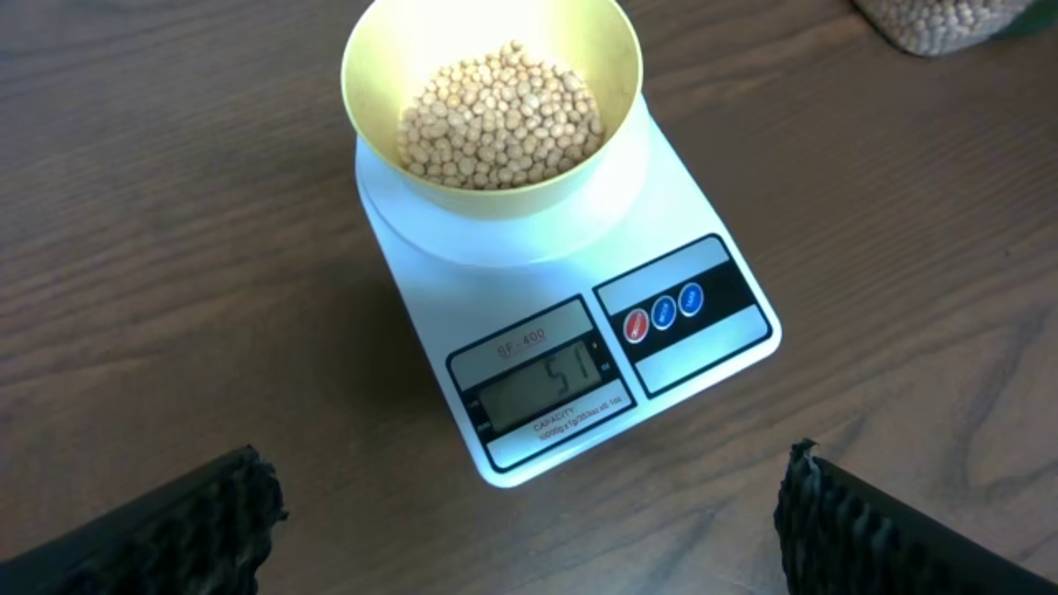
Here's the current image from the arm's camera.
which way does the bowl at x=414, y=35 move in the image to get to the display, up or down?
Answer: down
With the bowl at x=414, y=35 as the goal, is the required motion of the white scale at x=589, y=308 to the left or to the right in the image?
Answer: left
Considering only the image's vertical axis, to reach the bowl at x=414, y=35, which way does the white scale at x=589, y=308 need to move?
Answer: up
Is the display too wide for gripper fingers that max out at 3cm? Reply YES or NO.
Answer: NO.
